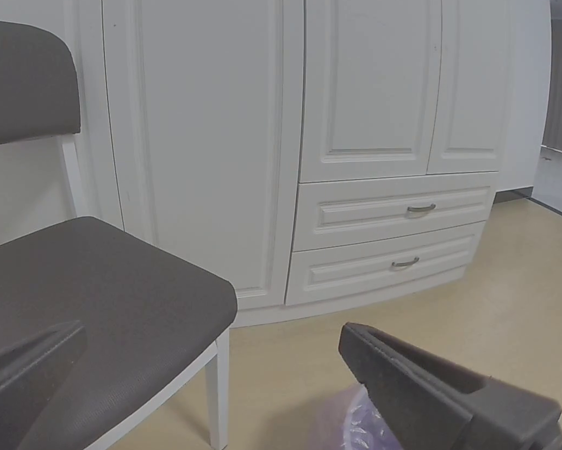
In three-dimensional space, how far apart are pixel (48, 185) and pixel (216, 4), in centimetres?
50.4

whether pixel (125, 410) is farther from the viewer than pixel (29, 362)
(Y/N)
Y

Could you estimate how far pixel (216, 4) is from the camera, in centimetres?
42.0

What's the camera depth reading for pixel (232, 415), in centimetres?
57.6

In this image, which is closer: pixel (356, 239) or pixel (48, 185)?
pixel (48, 185)

